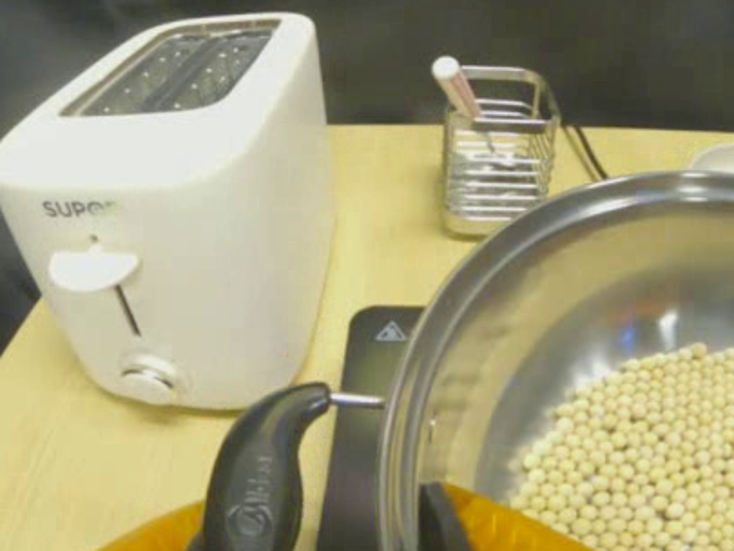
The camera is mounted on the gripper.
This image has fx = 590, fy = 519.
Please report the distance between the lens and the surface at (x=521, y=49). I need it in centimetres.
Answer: The depth is 53.9 centimetres.
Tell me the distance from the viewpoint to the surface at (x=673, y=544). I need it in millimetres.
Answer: Maybe 176 millimetres.
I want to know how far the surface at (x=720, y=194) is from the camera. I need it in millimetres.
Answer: Approximately 220 millimetres.
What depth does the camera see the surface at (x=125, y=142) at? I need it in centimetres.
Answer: Approximately 21.3 centimetres.
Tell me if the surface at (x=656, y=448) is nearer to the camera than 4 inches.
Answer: No.
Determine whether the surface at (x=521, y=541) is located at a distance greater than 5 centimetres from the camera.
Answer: Yes.
